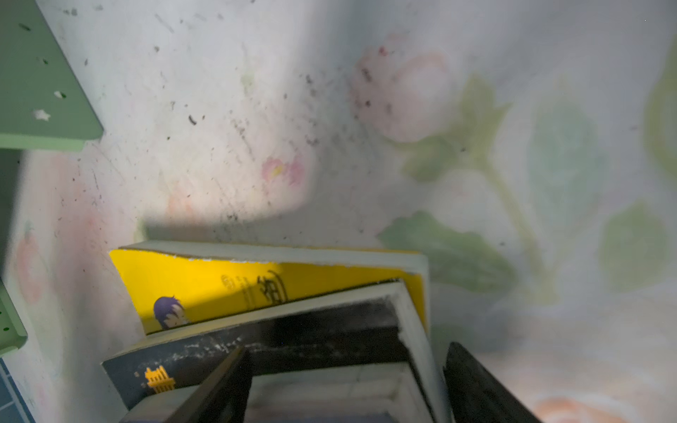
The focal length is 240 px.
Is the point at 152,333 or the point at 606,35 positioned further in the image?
the point at 152,333

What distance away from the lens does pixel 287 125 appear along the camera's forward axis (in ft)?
0.38

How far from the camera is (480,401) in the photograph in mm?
69

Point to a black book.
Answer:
(330,337)

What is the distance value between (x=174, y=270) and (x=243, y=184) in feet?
0.20

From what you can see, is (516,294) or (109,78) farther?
(109,78)

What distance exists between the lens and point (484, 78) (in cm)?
8.0

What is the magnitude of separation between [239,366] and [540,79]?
0.13 meters

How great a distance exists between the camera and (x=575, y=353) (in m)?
0.08

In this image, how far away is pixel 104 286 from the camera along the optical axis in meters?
0.24

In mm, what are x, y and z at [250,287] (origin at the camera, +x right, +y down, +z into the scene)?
(-45, 31, 115)

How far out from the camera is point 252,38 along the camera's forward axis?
11.7 cm

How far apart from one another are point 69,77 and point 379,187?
0.872ft

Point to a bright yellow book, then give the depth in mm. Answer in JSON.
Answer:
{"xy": [219, 282], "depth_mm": 123}

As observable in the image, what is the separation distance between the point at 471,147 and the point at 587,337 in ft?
0.24

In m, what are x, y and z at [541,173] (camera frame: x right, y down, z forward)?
(0.065, -0.014, 0.078)

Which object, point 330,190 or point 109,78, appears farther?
point 109,78

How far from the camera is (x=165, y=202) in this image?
0.566ft

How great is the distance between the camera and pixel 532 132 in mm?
78
